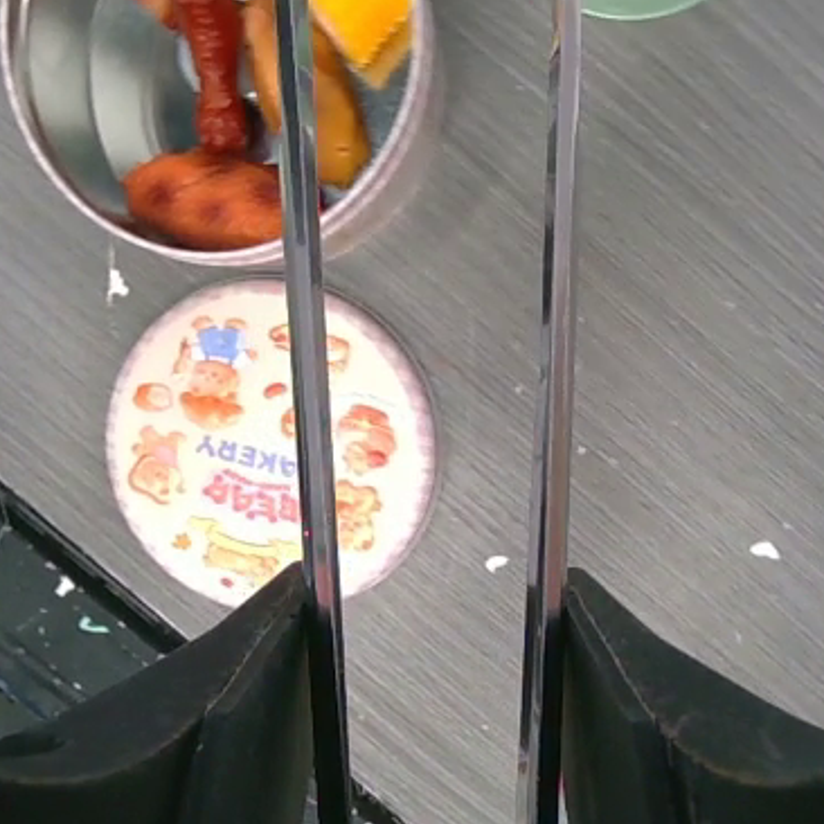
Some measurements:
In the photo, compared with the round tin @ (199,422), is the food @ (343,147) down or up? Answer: up
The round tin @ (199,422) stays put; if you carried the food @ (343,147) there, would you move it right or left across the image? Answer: left
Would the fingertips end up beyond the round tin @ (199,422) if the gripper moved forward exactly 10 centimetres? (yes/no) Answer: no
